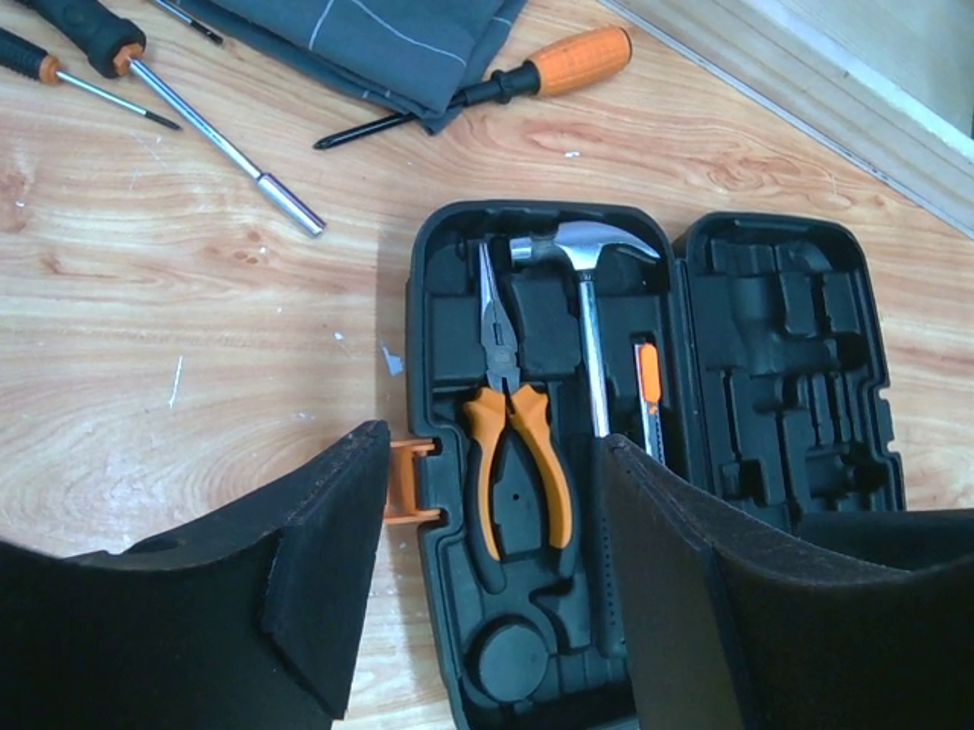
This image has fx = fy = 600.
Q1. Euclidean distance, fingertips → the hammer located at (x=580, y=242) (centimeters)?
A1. 17.0 cm.

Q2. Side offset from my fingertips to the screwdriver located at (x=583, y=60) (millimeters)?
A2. Right: 42 mm.

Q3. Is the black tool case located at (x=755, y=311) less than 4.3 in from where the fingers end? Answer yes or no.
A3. No.

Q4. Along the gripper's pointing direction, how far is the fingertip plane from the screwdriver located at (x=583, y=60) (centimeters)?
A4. 25.3 cm.

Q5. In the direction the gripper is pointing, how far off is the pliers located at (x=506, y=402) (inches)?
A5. 3.5 in.

